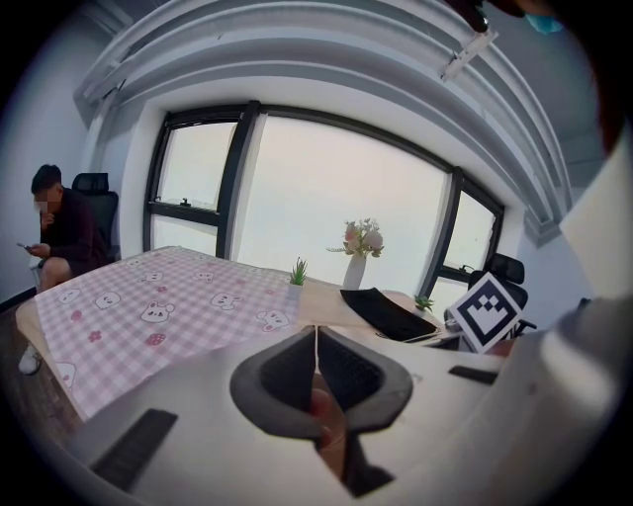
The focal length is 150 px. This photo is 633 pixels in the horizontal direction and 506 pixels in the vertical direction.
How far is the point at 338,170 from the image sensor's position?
3.200ft

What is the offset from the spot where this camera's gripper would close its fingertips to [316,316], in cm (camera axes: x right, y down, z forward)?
(-0.7, 14.7, 33.5)

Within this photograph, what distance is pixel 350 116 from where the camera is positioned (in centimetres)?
80.8

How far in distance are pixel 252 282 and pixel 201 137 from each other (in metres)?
1.293

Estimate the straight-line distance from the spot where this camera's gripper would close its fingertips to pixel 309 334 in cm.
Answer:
2.0

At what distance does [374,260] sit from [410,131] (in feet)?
3.235

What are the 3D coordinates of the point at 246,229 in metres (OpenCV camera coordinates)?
(-0.526, -0.173, 1.058)

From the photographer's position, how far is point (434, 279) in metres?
1.074

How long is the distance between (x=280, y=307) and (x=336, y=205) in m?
0.818

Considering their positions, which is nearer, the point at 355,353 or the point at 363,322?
the point at 355,353

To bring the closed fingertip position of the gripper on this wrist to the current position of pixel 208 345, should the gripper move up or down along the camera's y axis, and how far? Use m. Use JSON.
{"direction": "down", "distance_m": 0.139}

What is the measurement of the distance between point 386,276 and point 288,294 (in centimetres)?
91.2

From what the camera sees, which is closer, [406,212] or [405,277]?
[406,212]

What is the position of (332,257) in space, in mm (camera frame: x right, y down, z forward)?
(120, 36, 1109)

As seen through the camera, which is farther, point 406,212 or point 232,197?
point 406,212

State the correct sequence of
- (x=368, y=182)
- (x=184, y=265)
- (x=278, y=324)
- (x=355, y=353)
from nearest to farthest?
(x=355, y=353) → (x=278, y=324) → (x=184, y=265) → (x=368, y=182)

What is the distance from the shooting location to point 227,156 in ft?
2.751

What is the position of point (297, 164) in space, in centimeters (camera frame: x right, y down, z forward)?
(-13.8, -62.4, 96.2)

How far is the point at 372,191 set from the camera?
1.009m

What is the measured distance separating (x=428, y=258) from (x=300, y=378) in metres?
1.413

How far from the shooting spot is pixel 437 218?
1.051 metres

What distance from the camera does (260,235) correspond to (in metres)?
1.069

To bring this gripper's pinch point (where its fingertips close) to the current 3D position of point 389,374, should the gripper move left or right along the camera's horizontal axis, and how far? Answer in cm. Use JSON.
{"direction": "right", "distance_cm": 2.3}

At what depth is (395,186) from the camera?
100.1 cm

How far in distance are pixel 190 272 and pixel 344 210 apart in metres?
0.966

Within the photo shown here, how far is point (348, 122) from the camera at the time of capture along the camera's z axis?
84.2 centimetres

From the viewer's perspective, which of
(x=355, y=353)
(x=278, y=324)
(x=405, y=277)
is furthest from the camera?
(x=405, y=277)
